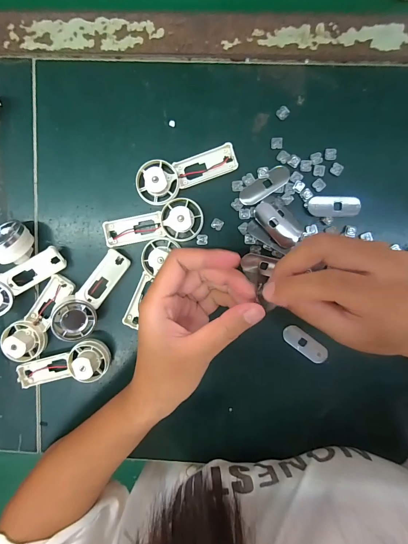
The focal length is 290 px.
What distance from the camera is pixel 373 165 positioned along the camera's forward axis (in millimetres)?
282

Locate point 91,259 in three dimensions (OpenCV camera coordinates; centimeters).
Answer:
(-11.3, -1.3, 28.2)

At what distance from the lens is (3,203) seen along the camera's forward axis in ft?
0.89

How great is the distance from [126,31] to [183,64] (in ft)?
0.19

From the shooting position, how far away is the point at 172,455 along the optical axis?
309 millimetres

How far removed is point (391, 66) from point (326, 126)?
0.07 metres

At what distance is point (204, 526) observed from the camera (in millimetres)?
215

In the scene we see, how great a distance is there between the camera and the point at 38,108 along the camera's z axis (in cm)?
26.1

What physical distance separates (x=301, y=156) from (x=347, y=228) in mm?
80

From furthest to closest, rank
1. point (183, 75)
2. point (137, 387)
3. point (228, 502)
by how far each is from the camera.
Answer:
1. point (183, 75)
2. point (228, 502)
3. point (137, 387)

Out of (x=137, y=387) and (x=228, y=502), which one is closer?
(x=137, y=387)

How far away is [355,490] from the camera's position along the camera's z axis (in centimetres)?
23.5

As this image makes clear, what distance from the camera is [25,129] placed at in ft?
0.86

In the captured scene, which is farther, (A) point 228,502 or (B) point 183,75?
(B) point 183,75

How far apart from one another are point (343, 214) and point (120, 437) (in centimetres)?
27.6

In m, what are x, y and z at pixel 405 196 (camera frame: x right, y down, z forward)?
(0.188, -0.071, 0.283)

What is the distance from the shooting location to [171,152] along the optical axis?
0.890 feet

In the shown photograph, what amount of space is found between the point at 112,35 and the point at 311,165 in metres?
0.22

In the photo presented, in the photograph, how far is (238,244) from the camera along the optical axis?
282mm

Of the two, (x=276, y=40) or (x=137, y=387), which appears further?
(x=276, y=40)

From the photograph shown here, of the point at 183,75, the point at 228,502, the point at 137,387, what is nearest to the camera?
the point at 137,387

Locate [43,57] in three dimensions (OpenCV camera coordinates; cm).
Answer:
(-14.9, -20.0, 25.3)

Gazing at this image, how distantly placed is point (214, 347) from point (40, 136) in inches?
10.03
